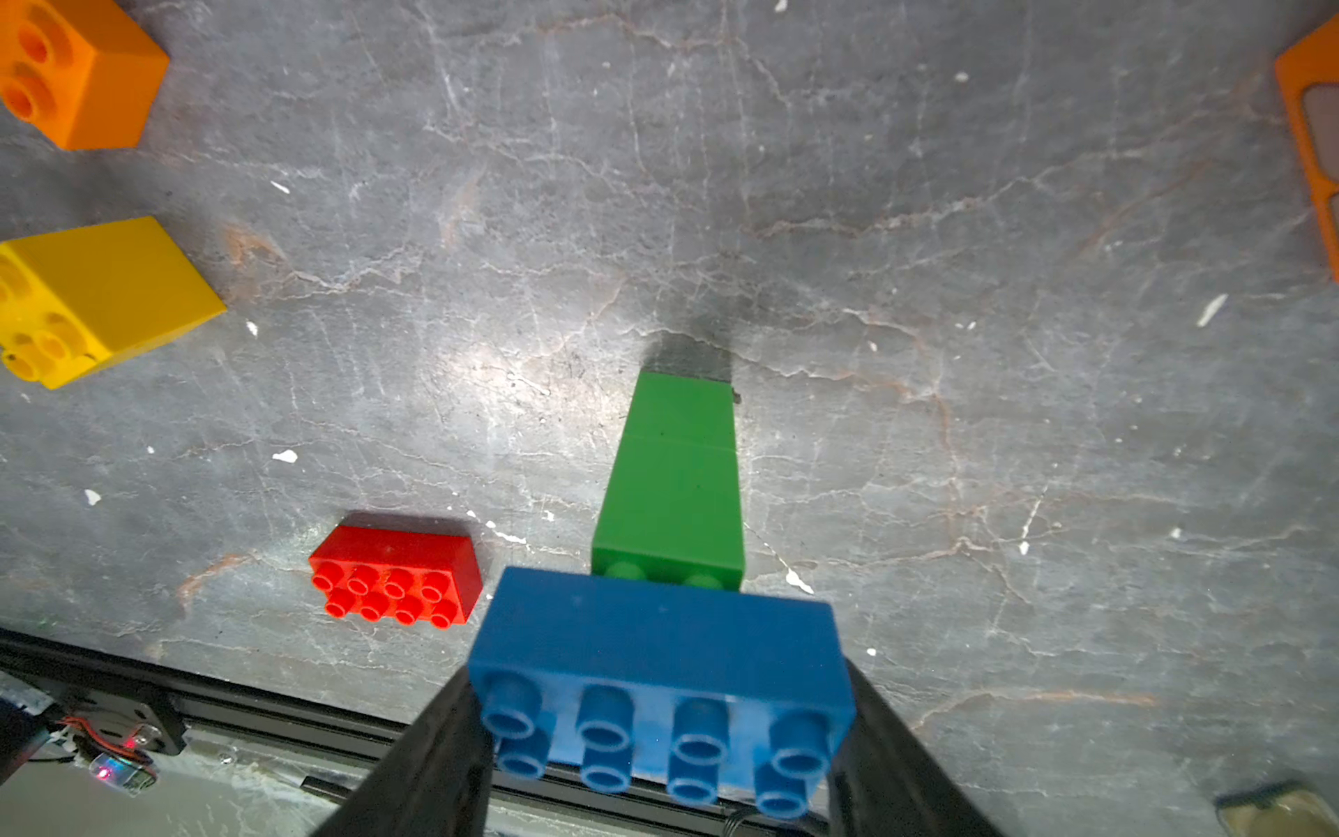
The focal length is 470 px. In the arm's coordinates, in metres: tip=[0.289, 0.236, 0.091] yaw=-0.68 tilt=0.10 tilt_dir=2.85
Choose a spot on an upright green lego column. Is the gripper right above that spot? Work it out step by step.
Upright green lego column: at (674, 479)
Where the gripper would land: (659, 685)
Gap right in the picture: about 0.000 m
Gap up in the picture: about 0.023 m
Picture right, in the arm's axes = (cos(yaw), sin(yaw)) = (cos(-0.68), sin(-0.68)) = (0.778, -0.629)
Picture up, in the arm's axes = (-sin(yaw), cos(yaw)) = (0.629, 0.778)
Move = gap right * picture right + gap up * picture up = 0.000 * (0.778, -0.629) + 0.023 * (0.629, 0.778) = (0.014, 0.018) m
New position = tip + move = (0.289, 0.236) + (0.014, 0.018) = (0.303, 0.254) m
Distance to move = sqrt(0.014^2 + 0.018^2) = 0.023 m
Lined up (within 0.02 m)? 0.023 >= 0.02, so no
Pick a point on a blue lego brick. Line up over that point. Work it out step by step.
Blue lego brick: at (660, 636)
Where the gripper would land: (659, 685)
Gap right in the picture: about 0.001 m
Gap up in the picture: about 0.020 m
Picture right, in the arm's axes = (cos(yaw), sin(yaw)) = (cos(-0.68), sin(-0.68)) = (0.778, -0.629)
Picture up, in the arm's axes = (-sin(yaw), cos(yaw)) = (0.629, 0.778)
Move = gap right * picture right + gap up * picture up = 0.001 * (0.778, -0.629) + 0.020 * (0.629, 0.778) = (0.013, 0.015) m
New position = tip + move = (0.289, 0.236) + (0.013, 0.015) = (0.302, 0.251) m
Distance to move = sqrt(0.013^2 + 0.015^2) = 0.01985 m
Already lined up (within 0.02 m)? 0.01985 < 0.02, so yes
